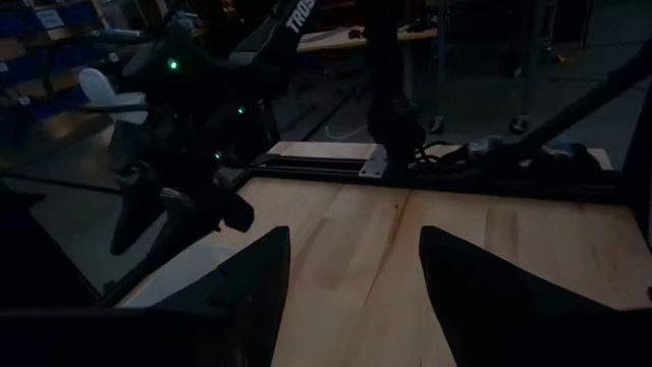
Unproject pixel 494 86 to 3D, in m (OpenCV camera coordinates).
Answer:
(1.586, -0.961, 3.132)

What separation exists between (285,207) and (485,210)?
374 millimetres

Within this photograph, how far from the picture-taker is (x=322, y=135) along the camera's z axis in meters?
3.043

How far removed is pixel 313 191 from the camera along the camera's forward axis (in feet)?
2.338

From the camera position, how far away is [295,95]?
3832 millimetres

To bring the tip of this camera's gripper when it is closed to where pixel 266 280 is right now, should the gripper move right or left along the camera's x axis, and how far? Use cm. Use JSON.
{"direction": "left", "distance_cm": 2.5}

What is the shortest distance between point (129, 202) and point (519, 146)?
60.8 cm

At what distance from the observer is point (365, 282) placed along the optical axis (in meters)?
0.474

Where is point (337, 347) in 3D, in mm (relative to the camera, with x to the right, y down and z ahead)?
(11, 194, 398)

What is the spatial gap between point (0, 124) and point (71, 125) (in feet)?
1.928

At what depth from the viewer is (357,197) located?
66.4 centimetres

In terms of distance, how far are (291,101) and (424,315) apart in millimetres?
3564

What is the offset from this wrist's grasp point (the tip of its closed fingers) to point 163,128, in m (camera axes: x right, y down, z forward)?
(-0.165, -0.073, 0.198)

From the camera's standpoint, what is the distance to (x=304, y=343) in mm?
412

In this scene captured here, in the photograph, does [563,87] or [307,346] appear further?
[563,87]

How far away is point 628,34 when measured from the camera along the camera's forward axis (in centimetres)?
345.9

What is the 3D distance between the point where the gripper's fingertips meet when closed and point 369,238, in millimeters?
452

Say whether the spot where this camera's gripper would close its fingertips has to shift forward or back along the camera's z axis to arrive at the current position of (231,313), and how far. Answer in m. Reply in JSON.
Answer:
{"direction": "back", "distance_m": 0.051}

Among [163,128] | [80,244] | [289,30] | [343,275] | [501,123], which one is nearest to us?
[163,128]

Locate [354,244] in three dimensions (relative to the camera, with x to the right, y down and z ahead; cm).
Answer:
(4.2, 9.5, 54.8)

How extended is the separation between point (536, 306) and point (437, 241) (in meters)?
0.036

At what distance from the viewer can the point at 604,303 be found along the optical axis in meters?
0.382

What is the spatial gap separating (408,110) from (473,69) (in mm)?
3106

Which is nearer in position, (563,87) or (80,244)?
(80,244)

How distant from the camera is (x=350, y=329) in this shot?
1.362 ft

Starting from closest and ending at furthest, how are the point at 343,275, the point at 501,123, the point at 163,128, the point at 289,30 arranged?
the point at 163,128 < the point at 289,30 < the point at 343,275 < the point at 501,123
